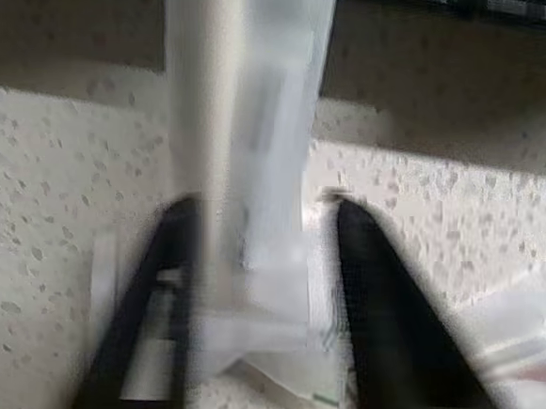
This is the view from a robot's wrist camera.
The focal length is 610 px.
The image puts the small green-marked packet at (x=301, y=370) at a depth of 0.198 m.
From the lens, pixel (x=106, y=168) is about 0.197 m away.
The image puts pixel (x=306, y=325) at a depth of 0.190 m.
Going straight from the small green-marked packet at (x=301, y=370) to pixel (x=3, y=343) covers 0.108 m.
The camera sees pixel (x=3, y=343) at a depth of 0.212 m.
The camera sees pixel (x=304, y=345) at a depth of 0.194 m.
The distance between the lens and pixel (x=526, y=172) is 0.205 m.
